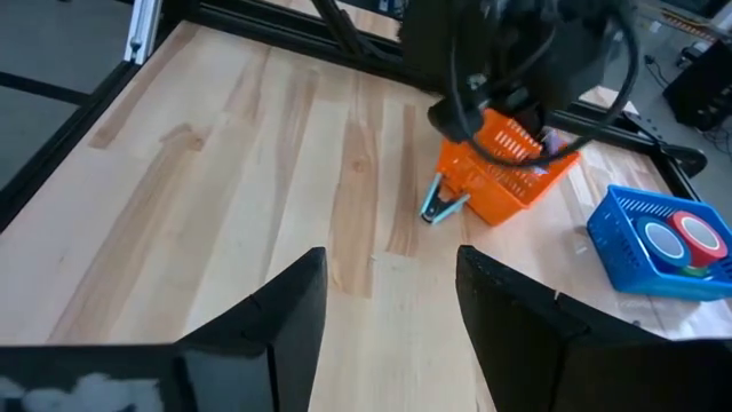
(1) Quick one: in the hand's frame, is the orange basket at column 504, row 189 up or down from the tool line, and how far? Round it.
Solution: 6 cm down
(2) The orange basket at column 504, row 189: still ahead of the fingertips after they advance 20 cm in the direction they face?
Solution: yes
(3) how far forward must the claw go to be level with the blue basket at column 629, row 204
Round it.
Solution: 30 cm
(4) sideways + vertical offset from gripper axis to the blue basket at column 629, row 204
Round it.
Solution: 29 cm to the right / 9 cm down
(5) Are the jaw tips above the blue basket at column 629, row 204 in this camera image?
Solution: no
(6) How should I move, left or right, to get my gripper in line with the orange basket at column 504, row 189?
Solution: right
